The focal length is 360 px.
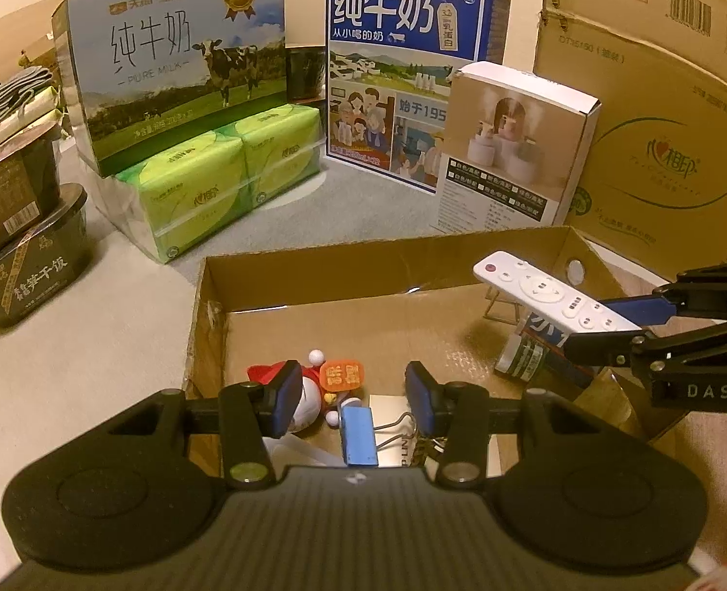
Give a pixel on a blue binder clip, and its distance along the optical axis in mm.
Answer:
[358,433], 209 mm

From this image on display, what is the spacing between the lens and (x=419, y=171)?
17.97 inches

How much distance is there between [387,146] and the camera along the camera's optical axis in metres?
0.463

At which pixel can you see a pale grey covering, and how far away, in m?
(365, 205), 0.434 m

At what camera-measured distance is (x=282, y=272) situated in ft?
0.917

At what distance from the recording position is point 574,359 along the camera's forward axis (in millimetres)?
175

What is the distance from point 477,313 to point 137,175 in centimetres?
35.0

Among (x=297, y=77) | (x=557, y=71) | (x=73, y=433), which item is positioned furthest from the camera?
(x=297, y=77)

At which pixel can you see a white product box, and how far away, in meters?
[516, 148], 0.288 meters

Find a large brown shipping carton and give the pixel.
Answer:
(656, 118)

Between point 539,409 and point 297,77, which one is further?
point 297,77

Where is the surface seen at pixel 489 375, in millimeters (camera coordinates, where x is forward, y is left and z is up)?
(268, -99, -63)

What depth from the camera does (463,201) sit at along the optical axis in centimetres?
36.1

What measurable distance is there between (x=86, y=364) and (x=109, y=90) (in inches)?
10.23

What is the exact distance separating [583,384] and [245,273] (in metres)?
0.282

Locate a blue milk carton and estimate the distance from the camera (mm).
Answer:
(404, 70), 378 mm

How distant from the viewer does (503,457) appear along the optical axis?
0.687ft

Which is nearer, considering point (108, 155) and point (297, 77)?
point (108, 155)

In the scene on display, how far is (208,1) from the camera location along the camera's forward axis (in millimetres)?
266

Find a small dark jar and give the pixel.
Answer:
(522, 355)

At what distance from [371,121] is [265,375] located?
38.2 centimetres

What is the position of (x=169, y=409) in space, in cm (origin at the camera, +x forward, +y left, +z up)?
(8.1, 5.0, -3.0)

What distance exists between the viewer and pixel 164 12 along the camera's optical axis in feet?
0.776
